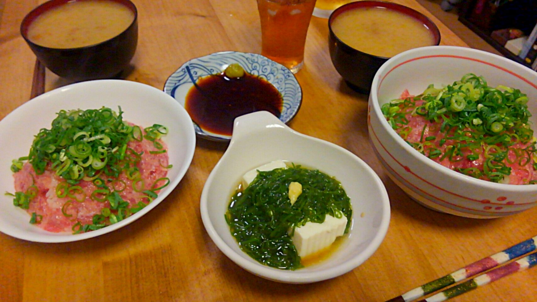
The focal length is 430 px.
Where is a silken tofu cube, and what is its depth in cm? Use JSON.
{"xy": [318, 235], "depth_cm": 26.8}
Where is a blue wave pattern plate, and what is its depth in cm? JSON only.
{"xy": [250, 66], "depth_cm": 41.9}
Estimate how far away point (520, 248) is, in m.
0.29
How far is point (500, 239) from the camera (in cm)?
30.1
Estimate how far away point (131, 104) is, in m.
0.36
